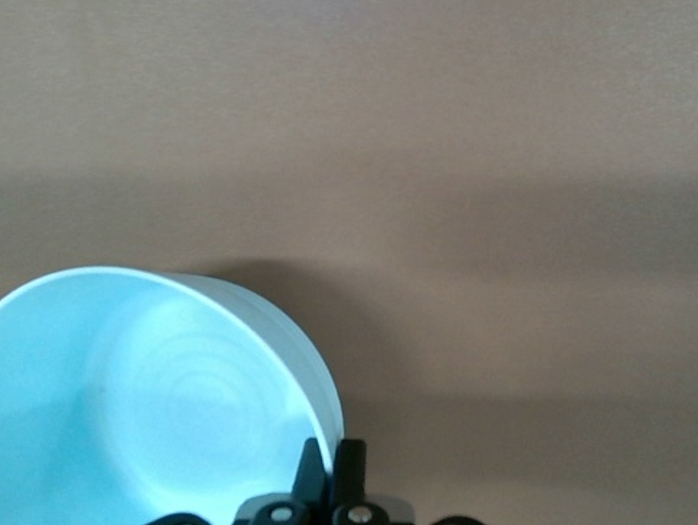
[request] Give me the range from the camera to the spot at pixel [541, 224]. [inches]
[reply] 7.0 inches.
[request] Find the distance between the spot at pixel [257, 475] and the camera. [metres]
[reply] 0.194 metres.
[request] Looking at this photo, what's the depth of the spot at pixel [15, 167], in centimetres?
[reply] 19.5 centimetres.
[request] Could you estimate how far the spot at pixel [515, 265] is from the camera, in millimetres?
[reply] 181 millimetres.
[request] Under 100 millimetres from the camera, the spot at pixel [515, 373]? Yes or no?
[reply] No.
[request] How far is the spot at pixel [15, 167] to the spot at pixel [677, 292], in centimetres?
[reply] 22.5 centimetres.
